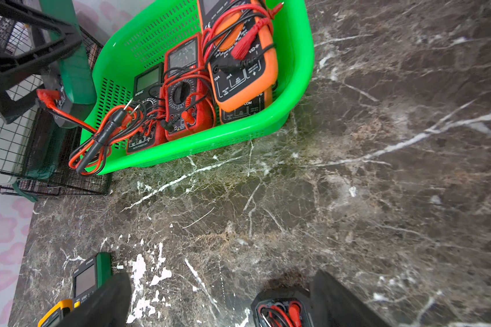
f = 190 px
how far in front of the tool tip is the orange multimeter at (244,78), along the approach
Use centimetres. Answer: Approx. 16.2cm.
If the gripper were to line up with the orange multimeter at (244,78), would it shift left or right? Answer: Should be right.
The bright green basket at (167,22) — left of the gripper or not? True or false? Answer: True
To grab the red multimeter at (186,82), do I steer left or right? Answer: I'm going with left.
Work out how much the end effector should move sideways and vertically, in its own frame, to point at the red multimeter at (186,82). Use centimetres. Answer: Go 5.5cm left and 7.1cm up.
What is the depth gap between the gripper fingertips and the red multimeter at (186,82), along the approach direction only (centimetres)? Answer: 27.4cm forward.
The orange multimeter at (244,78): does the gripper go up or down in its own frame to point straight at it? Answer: Move up.
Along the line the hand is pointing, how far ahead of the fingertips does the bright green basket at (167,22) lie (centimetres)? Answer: About 35.6cm along the axis.
